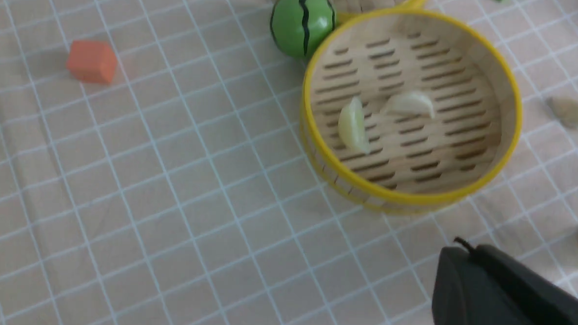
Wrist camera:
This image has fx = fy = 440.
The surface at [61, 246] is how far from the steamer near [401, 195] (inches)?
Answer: about 13.4 in
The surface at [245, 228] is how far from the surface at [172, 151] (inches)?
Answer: about 4.6 in
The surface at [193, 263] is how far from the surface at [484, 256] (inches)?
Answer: about 14.8 in
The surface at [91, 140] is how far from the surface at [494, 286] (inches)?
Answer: about 18.4 in
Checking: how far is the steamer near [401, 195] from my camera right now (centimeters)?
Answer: about 40.9 cm
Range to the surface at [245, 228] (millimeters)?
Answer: about 458 mm
